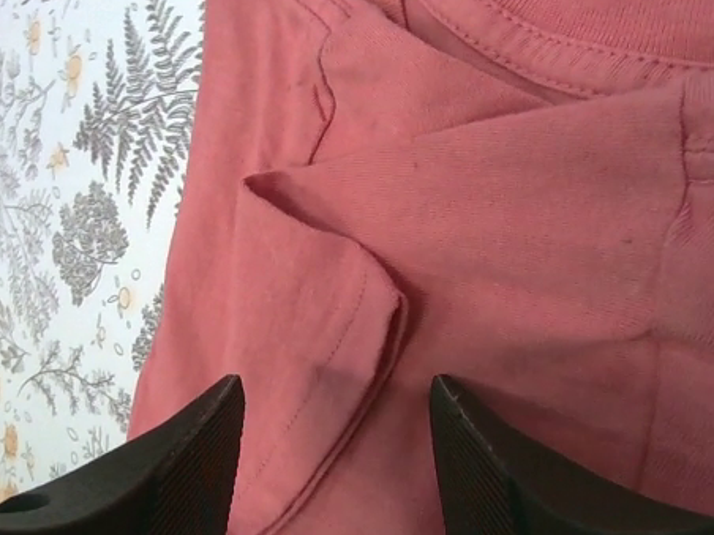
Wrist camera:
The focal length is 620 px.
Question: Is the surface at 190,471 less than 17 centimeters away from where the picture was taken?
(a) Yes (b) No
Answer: a

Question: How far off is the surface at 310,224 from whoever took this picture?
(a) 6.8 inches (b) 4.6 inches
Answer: a

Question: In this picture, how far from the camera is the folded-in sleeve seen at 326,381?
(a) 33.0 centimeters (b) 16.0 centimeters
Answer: b

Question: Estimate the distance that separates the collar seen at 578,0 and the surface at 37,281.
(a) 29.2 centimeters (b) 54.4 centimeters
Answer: a

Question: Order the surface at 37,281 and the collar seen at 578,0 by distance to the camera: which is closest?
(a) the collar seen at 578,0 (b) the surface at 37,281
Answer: a

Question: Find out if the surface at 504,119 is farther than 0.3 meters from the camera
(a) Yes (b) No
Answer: b

